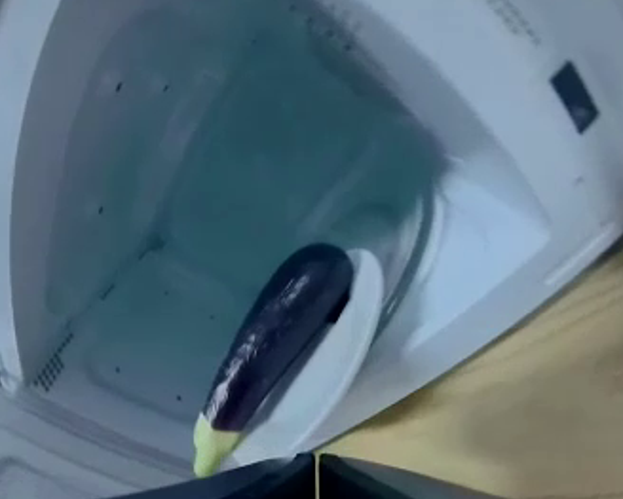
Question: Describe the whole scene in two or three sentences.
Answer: A dark purple eggplant with a pale green end rests on a white dish at the opening of a white, box-like appliance that looks like a microwave. The inside of the appliance is in shadow and has small holes in its walls. A light wooden surface is visible at the lower right, and the dark tips of a gripper show at the bottom edge.

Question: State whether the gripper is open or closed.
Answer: The gripper looks closed, or very nearly so.

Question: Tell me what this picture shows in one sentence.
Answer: The picture shows a purple eggplant on a white dish in a white microwave-like appliance, seen from above a gripper.

Question: Looking at this photo, what's the depth of the eggplant seen at (274, 340)? Reply in plain English.
Answer: Roughly 0.15 m.

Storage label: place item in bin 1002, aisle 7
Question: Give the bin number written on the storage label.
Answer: The bin number is 1002.

Question: Does the camera see the spot at (95, 469) at a greater distance than the spot at (314, 213)? (Y/N)
Answer: N

